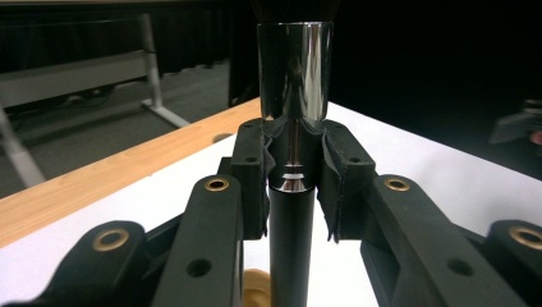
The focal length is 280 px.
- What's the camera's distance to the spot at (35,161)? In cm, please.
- It's 135.6 cm away.
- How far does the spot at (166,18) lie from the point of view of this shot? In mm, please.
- I'd estimate 2029 mm.
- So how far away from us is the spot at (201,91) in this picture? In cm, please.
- 226.8 cm or so.
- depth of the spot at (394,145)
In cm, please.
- Looks like 49.3 cm.
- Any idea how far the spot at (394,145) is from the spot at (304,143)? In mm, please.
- Best guess: 461 mm.
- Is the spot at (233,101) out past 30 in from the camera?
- Yes.
